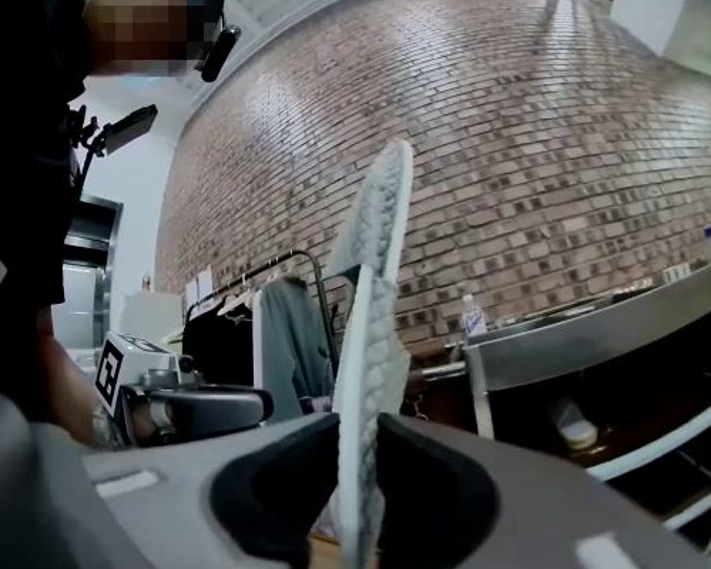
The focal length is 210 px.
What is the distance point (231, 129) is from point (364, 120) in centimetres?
159.6

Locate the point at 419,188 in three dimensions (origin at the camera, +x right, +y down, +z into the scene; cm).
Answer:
(27.1, -41.4, 87.8)

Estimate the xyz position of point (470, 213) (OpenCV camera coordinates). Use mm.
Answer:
(448, -287, 775)

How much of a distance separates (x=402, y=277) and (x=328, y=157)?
0.81 meters

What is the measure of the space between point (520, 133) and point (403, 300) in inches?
36.35

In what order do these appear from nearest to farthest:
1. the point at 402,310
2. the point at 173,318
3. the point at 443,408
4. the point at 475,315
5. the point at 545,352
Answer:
the point at 545,352, the point at 443,408, the point at 475,315, the point at 402,310, the point at 173,318

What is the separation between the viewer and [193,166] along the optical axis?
2055mm

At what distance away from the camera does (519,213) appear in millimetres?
695

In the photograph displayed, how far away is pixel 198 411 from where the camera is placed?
0.12 m

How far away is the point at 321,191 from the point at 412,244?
0.58 meters

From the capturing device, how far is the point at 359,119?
108.6 centimetres

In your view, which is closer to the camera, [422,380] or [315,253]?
[422,380]

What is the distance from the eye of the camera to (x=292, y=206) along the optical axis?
3.859ft

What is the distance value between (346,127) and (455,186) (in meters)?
0.73

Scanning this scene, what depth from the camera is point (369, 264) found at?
0.11m

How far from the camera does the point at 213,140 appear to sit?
1.93 metres

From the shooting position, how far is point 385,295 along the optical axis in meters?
0.10

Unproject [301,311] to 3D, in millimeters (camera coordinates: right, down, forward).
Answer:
(-186, 91, 723)

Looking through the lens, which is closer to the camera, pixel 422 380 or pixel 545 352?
pixel 545 352

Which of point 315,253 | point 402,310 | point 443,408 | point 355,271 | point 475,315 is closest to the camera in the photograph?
point 355,271

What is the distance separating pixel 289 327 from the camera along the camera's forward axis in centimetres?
63.8

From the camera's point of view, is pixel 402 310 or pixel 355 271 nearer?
pixel 355 271

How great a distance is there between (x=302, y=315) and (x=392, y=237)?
65.5 cm
